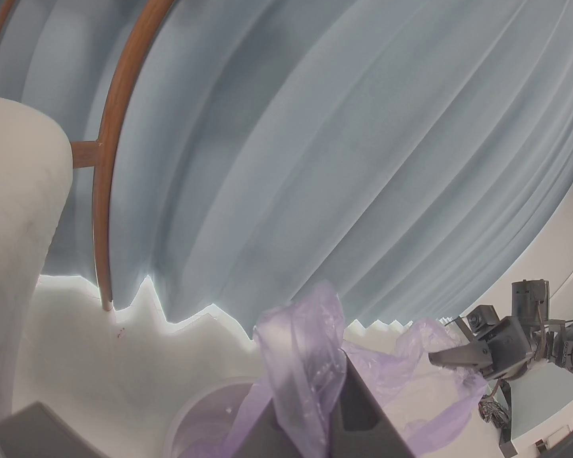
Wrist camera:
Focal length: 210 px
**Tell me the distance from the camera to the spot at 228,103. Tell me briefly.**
Roughly 28.2 centimetres from the viewpoint.

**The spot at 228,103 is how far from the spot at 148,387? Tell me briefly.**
It comes to 54.7 centimetres.

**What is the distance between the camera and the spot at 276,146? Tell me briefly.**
I'd say 30.2 centimetres.

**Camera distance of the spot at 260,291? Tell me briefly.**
Looks like 48.3 centimetres.

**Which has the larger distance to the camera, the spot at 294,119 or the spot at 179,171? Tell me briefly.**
The spot at 179,171 lies farther out.

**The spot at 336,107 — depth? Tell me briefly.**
The depth is 31.7 centimetres.

